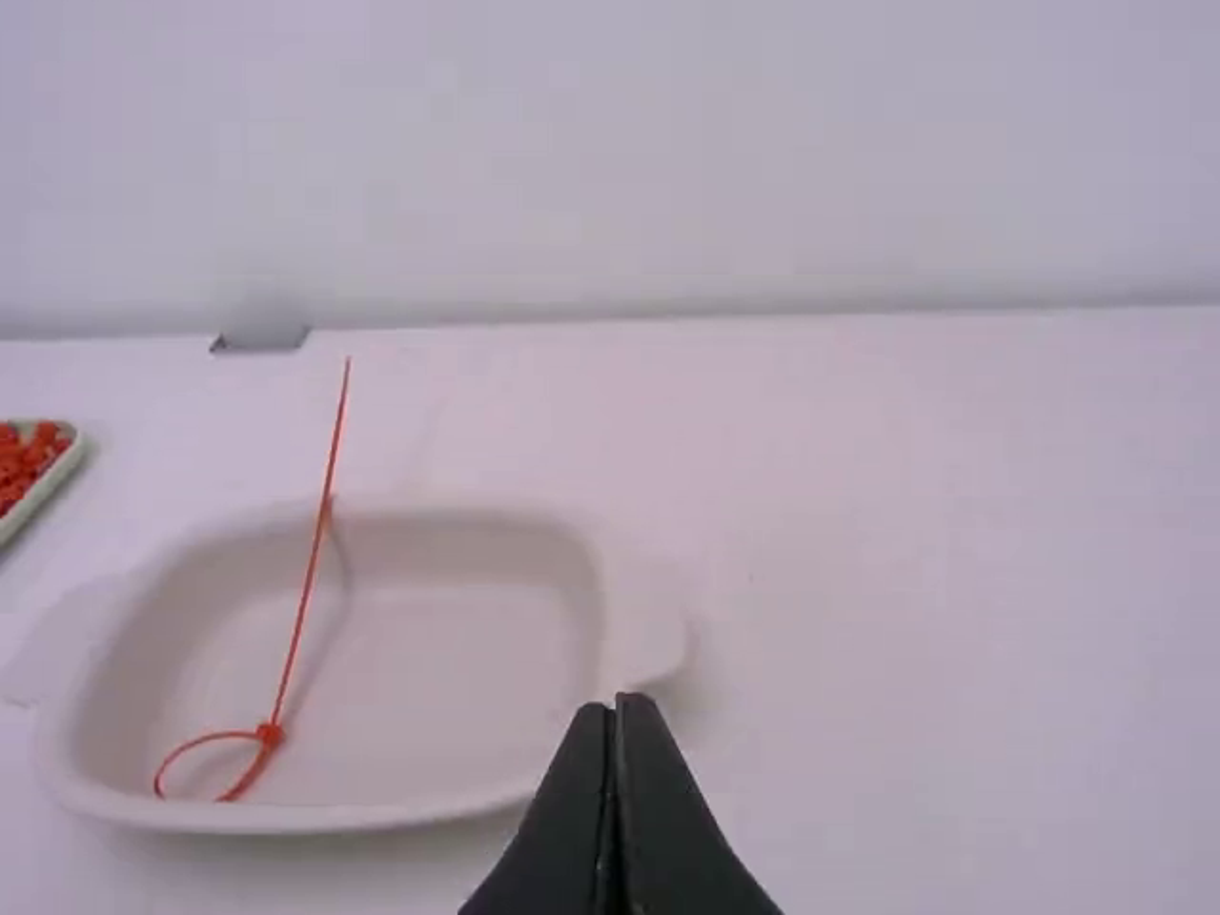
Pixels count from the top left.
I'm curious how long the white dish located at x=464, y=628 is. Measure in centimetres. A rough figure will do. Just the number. 21
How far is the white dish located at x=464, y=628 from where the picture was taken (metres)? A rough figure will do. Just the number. 0.32
